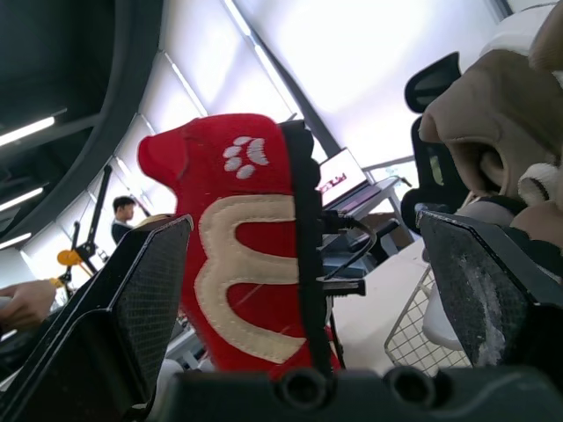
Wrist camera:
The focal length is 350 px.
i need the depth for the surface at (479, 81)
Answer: about 22.2 cm
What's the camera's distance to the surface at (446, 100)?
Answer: about 23.4 cm
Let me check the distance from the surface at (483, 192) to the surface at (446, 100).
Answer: about 8.3 cm
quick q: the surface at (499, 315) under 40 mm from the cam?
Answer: no
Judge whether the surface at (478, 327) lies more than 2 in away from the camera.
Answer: yes
